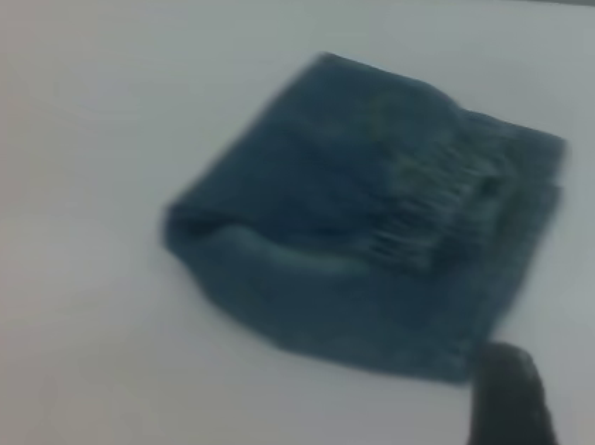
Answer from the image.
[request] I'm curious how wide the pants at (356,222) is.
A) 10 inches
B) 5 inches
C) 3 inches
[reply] A
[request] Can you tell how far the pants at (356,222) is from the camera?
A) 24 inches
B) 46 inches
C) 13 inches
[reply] A
